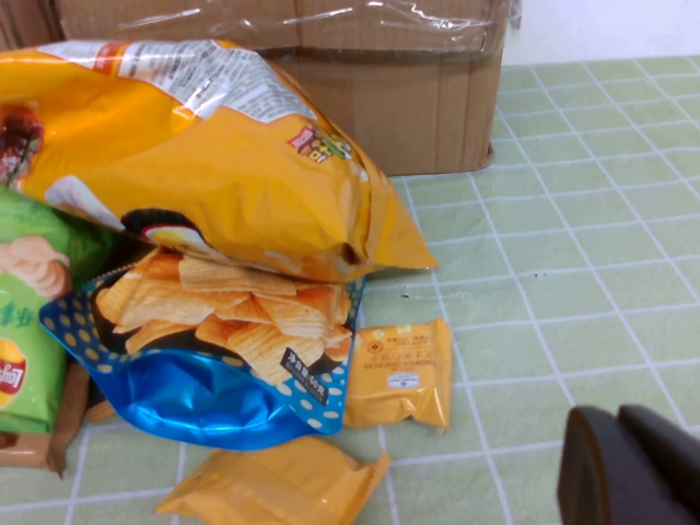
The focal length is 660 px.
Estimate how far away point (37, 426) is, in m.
0.28
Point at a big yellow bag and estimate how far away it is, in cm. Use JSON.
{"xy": [183, 144], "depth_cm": 27.4}
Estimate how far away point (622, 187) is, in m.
0.47
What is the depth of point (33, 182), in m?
0.31
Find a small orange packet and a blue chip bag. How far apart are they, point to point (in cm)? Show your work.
Small orange packet: at (401, 363), depth: about 31.7 cm
Blue chip bag: at (186, 385), depth: about 28.0 cm
Gap across the image: about 9.4 cm
Depth gap = 31.7 - 28.0 = 3.7 cm
Total distance = sqrt(gap across the image^2 + depth gap^2) = sqrt(9.4^2 + 3.7^2) = 10.1 cm
